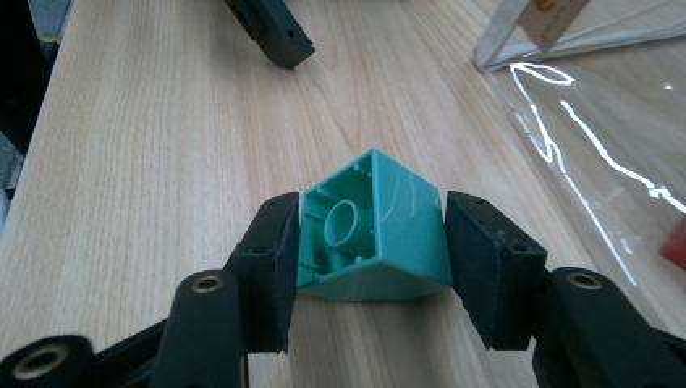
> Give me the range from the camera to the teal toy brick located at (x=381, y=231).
7.3cm
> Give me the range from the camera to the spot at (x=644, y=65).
16.1cm
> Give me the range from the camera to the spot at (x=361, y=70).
16.2cm
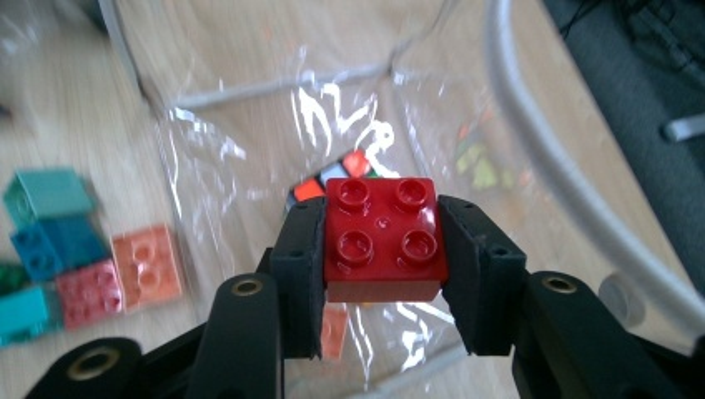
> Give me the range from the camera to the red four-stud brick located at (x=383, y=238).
9.5cm
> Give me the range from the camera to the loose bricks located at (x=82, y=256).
21.3cm
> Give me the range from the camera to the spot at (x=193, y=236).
24.9cm
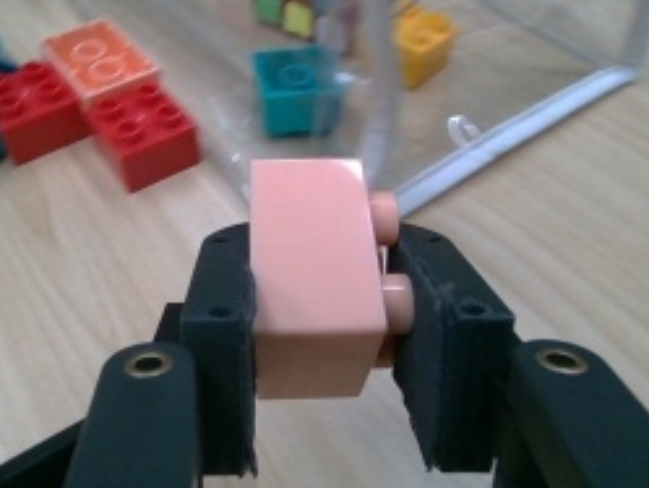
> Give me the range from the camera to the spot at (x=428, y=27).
26.2cm
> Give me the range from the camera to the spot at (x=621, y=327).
18.9cm
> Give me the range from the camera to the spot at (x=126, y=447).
5.4cm
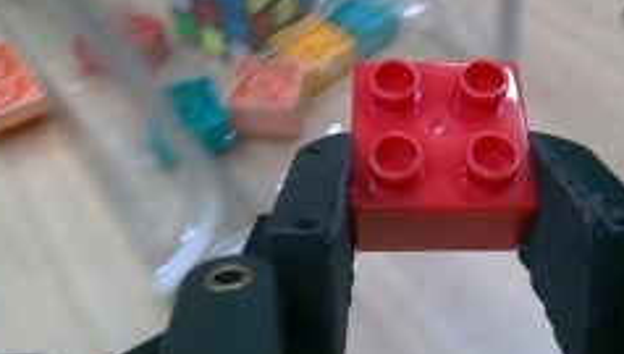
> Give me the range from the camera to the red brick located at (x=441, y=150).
9.5cm
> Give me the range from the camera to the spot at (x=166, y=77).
30.5cm
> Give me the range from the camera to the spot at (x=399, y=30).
32.8cm
